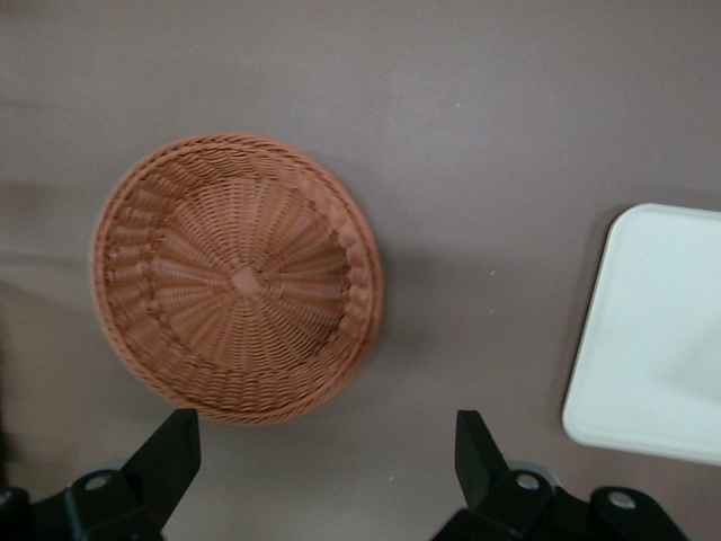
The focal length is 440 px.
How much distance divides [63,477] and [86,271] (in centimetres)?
28.2

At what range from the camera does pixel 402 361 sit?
0.487 meters

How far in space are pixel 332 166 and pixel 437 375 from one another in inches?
10.02

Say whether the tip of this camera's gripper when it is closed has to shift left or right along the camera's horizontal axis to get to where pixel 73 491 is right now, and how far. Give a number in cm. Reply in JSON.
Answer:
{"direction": "left", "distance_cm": 5.5}

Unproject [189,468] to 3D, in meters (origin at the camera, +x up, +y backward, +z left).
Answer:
(-0.062, -0.141, 0.057)

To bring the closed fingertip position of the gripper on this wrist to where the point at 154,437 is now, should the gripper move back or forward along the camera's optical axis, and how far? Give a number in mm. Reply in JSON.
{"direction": "back", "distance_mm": 37}

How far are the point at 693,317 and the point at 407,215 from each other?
31.5cm

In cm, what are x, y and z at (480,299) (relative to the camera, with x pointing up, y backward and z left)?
(-2.4, -46.5, -12.4)

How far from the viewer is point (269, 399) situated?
46.1cm

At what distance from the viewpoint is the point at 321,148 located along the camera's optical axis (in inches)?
17.40

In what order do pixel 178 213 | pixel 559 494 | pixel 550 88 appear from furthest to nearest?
pixel 178 213, pixel 550 88, pixel 559 494

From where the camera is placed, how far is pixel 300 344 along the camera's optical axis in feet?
1.559

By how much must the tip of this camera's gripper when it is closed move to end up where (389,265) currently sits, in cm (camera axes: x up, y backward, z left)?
(6.4, -30.0, -3.9)

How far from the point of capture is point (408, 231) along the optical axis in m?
0.454

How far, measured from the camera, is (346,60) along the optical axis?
1.386ft

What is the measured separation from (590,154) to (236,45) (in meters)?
0.364

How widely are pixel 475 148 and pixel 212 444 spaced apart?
455 mm

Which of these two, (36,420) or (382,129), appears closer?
(382,129)

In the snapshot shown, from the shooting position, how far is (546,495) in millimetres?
99

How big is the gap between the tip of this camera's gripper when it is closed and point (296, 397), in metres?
0.304

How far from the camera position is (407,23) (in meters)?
0.411

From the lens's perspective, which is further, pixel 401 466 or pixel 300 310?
pixel 401 466

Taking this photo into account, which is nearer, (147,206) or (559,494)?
(559,494)

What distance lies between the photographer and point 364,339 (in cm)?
42.5

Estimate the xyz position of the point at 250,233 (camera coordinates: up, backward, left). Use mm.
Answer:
(44, -456, 118)

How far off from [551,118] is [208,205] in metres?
0.353

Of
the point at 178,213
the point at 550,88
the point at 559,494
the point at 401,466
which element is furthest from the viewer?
the point at 401,466
